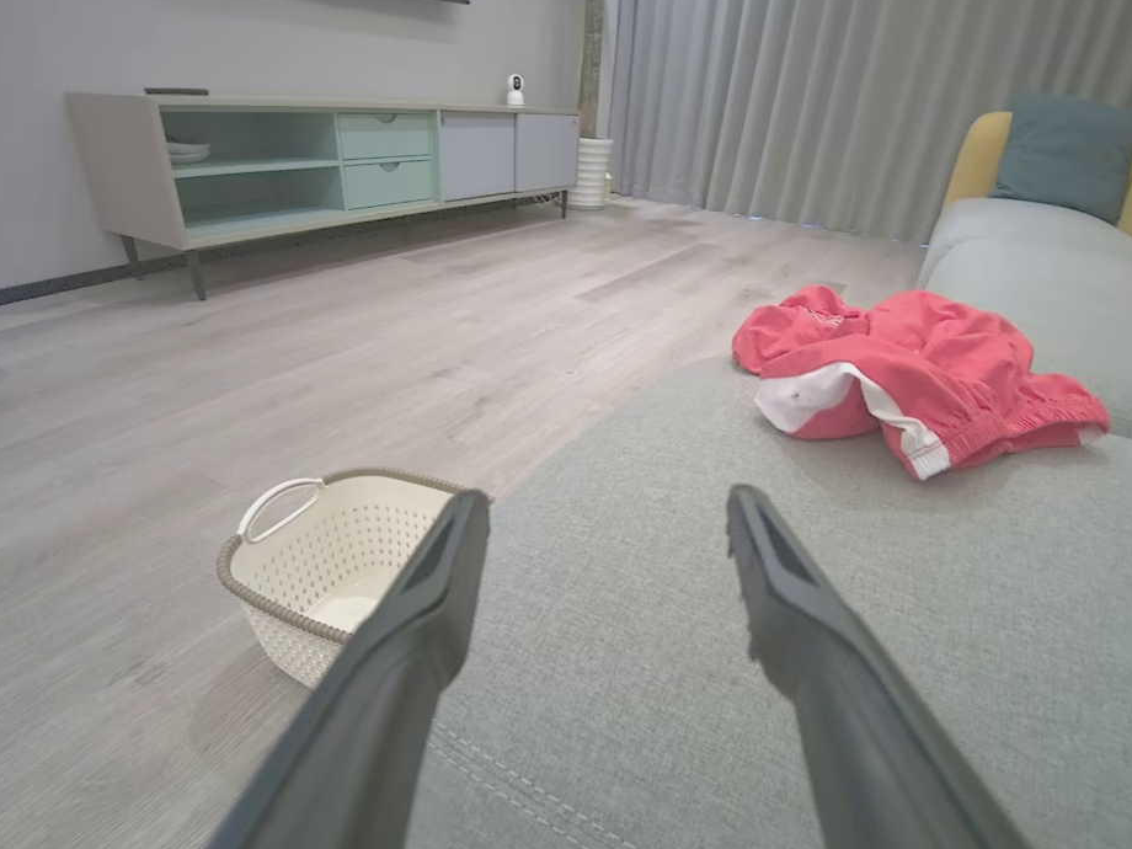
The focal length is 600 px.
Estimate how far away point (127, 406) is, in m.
1.14
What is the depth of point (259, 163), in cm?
176.7
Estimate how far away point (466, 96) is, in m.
2.74
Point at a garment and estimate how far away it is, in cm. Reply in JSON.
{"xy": [923, 372], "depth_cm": 33.9}
